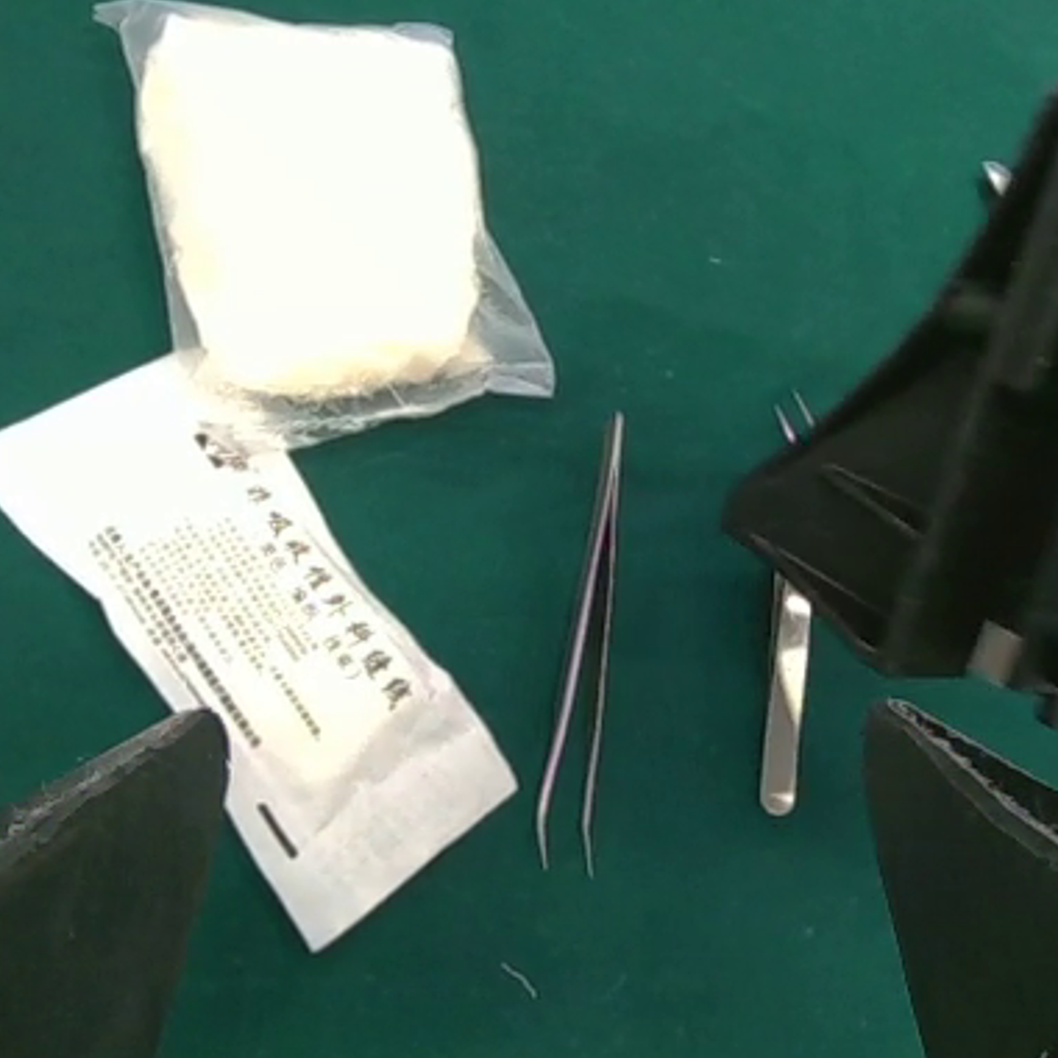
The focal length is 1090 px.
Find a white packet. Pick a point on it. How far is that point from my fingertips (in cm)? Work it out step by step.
Where the fingertips would meet: pixel (545, 723), depth: about 14.8 cm
White packet: pixel (368, 764), depth: about 23.3 cm
Forward = object depth - fingertip depth = 23.3 - 14.8 = 8.5 cm
Right of the fingertips: about -4.3 cm
Down from the fingertips: about 2.3 cm
Distance = sqrt(forward^2 + right^2 + down^2) = sqrt(8.5^2 + (-4.3)^2 + 2.3^2) = 9.8 cm
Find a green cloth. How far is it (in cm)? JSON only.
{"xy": [744, 76], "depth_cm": 37.5}
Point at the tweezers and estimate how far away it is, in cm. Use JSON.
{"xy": [591, 633], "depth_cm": 27.1}
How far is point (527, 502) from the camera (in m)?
0.278
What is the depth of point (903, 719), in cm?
13.6
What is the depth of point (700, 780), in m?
0.268
